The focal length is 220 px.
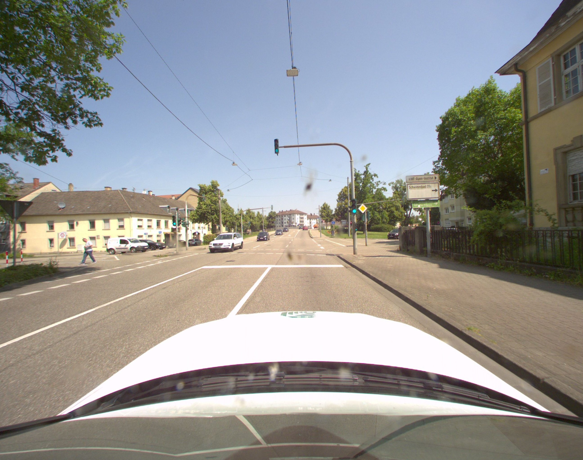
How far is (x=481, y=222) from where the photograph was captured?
24.7ft

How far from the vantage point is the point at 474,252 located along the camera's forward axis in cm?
826

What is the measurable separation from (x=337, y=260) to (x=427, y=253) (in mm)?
4183

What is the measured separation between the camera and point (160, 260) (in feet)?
43.8

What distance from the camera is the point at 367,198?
51.2 metres

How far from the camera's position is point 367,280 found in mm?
6572

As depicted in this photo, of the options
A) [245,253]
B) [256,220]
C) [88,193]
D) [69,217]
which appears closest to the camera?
[245,253]

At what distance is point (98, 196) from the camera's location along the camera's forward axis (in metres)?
39.5

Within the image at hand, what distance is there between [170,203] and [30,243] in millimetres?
22579

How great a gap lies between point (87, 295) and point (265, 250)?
11.6 meters

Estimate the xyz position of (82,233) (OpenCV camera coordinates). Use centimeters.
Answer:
(-3571, 77, 3656)

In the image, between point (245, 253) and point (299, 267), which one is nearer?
point (299, 267)

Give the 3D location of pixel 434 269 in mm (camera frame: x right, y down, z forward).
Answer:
(4721, 1370, 7413)

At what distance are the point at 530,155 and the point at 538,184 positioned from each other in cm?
135

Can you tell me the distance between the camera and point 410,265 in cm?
841

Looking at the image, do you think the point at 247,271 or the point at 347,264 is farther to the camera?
the point at 347,264

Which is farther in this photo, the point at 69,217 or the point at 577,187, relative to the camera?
the point at 69,217

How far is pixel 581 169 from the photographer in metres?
8.05

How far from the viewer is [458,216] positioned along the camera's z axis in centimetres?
4469

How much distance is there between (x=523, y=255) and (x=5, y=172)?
34.6 m

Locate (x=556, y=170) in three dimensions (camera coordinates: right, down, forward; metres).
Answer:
(10.35, -2.30, 8.67)

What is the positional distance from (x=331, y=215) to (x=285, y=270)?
67.0 meters

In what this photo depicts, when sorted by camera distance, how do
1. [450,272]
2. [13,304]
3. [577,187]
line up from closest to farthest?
[13,304] → [450,272] → [577,187]
